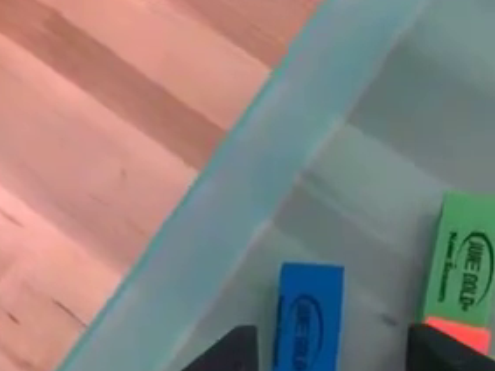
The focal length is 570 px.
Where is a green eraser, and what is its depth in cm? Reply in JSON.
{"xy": [471, 221], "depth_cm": 17.8}
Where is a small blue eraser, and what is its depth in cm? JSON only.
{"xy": [312, 284], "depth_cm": 17.8}
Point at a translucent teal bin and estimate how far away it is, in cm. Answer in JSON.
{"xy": [474, 77], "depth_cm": 19.2}
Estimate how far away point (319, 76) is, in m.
0.20
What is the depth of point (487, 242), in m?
0.18
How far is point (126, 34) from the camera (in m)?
0.20
